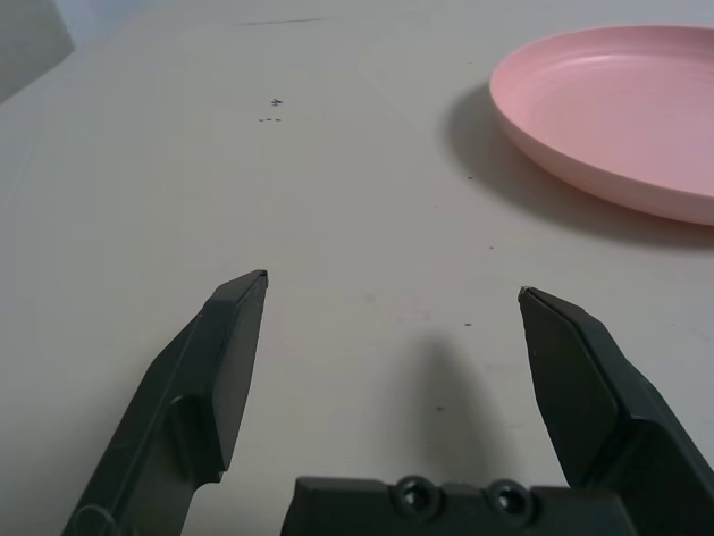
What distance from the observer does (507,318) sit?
0.558 feet

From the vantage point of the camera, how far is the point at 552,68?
11.29 inches

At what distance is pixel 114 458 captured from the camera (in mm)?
66

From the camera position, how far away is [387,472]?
13.4 cm

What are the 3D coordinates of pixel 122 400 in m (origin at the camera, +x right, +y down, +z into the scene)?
(-0.082, 0.046, 0.156)

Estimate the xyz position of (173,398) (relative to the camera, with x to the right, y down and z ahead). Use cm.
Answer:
(-3.2, 2.2, 7.7)

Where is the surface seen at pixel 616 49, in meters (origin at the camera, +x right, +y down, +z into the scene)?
(0.173, -0.146, 0.297)

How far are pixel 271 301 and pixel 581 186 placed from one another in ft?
0.481

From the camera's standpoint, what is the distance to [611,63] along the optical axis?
0.973 ft

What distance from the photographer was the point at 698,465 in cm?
6.8

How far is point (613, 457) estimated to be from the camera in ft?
0.268

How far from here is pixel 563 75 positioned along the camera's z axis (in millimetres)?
289

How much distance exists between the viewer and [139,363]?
0.544 ft

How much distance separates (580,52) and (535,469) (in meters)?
0.276

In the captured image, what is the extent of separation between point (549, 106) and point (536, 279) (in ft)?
0.463

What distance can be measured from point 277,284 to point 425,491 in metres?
0.140
